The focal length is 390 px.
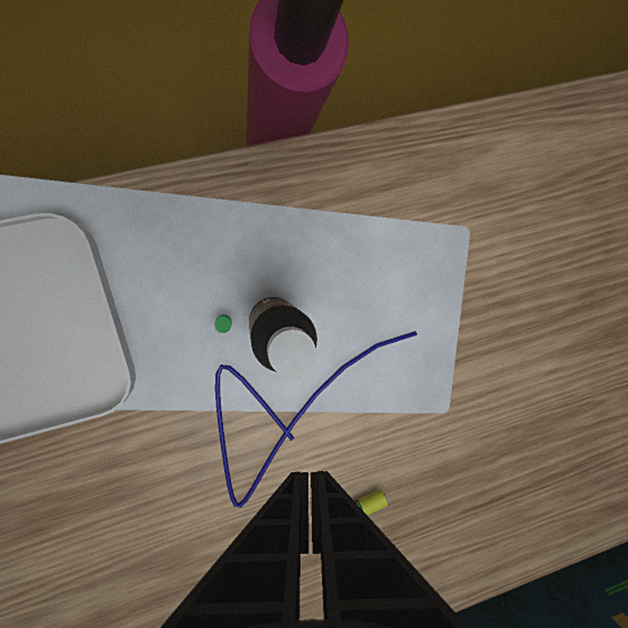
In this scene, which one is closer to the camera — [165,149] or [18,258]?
[18,258]

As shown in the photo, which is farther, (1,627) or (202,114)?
(202,114)

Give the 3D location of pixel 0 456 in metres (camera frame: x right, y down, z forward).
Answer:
(-0.290, 0.132, 0.357)

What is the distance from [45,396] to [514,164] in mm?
523

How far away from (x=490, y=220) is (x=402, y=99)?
778 millimetres

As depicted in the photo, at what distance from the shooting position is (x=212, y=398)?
386 mm

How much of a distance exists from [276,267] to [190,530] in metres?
0.285

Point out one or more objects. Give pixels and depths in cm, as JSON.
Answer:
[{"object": "tray", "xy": [56, 329], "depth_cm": 35.0}, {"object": "bottle", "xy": [286, 342], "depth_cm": 24.0}, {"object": "cap", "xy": [223, 324], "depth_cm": 36.4}]

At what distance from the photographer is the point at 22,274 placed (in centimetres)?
34.0

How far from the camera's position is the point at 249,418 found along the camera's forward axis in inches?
15.58

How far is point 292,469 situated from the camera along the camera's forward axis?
16.16 inches

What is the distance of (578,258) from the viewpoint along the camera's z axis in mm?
444

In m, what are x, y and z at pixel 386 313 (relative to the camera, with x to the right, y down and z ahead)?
(0.077, -0.001, 0.409)

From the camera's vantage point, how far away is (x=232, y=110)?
0.962 m

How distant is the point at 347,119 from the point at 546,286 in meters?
0.769

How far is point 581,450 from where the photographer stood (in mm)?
476

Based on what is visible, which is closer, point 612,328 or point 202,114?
point 612,328

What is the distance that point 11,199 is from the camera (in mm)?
335
